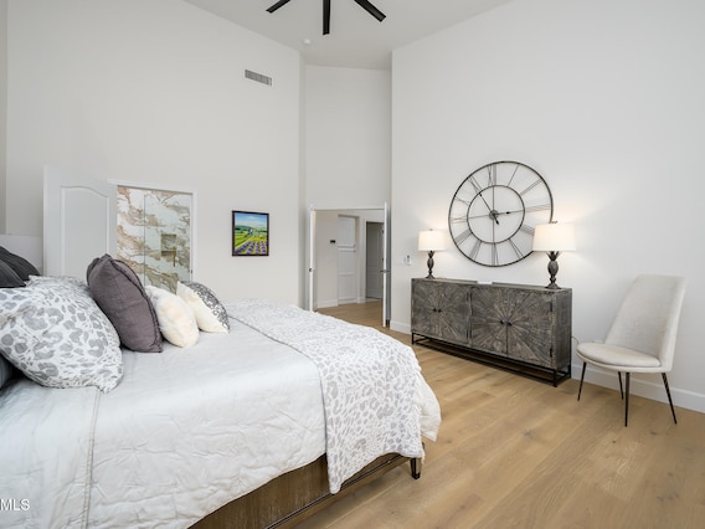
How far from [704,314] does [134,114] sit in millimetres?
5698

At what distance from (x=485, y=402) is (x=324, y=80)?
5.39 metres

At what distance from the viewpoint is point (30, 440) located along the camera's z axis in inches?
32.0

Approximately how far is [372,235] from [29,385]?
7925mm

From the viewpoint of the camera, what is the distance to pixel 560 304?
3.08 meters

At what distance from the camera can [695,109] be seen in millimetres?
2723

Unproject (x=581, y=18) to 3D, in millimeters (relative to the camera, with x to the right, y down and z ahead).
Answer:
(2161, -2338, 3243)

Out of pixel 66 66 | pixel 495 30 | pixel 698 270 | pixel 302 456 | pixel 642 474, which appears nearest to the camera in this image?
pixel 302 456

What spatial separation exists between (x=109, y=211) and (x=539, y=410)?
4.33m

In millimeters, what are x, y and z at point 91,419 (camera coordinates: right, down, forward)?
(-742, 438, 903)

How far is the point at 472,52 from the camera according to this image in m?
4.07

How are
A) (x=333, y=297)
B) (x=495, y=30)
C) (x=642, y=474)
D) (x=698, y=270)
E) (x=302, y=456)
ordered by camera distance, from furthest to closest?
(x=333, y=297)
(x=495, y=30)
(x=698, y=270)
(x=642, y=474)
(x=302, y=456)

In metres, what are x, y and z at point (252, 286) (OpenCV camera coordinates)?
(-1.44, 0.31, 4.67)

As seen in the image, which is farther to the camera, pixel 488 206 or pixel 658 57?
pixel 488 206

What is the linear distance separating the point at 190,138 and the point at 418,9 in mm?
3201

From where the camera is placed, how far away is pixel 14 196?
301 cm

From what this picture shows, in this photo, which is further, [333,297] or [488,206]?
[333,297]

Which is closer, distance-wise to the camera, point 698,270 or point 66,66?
point 698,270

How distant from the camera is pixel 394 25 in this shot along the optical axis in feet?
14.3

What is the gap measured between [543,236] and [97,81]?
15.8ft

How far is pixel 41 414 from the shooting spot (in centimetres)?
87

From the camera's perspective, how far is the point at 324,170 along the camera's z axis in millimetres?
5701

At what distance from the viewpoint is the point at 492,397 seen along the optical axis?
2.78 meters
